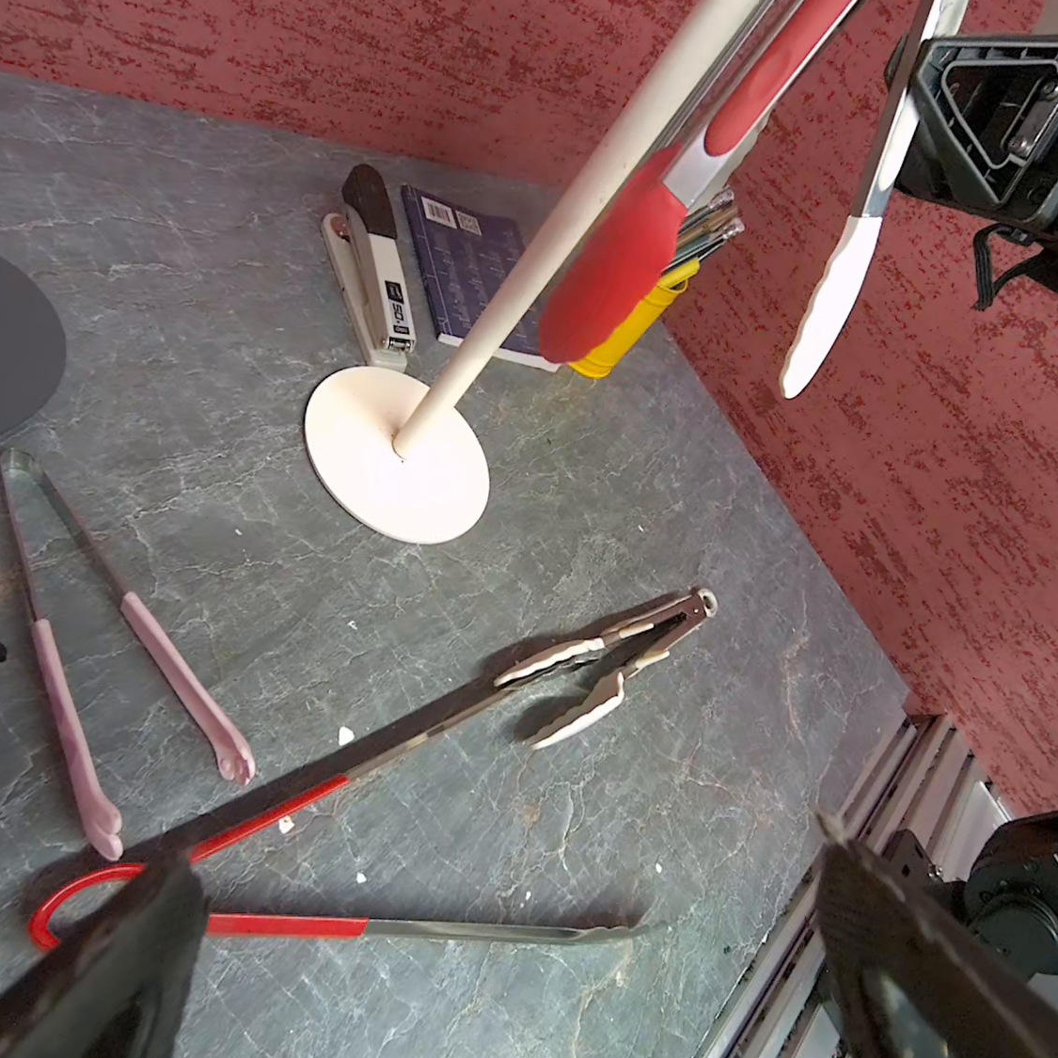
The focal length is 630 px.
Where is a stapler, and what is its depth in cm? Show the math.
Position in the image: (358, 230)
Edge pixels: (347, 177), (395, 370)
Span in pixels = sqrt((395 - 347)^2 + (370 - 177)^2) = 199 px
Physical span: about 14.7 cm
Distance from the camera = focal length * physical span / span in pixels = 630 * 14.7 / 199 = 46.5 cm
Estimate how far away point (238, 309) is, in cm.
43.4
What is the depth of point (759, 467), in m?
0.755
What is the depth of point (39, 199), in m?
0.389
